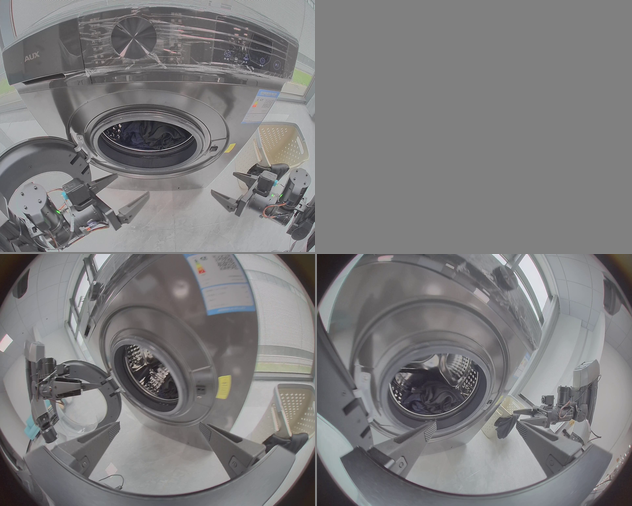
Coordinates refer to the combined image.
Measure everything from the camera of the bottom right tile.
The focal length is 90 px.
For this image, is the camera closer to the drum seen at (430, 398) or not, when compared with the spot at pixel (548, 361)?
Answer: Yes
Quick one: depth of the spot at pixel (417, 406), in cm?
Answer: It's 32.4cm away.
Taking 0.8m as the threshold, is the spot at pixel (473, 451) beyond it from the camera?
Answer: No
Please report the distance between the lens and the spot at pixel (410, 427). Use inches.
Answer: Looks like 8.1in.
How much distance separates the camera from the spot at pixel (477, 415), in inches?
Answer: Approximately 13.8in.
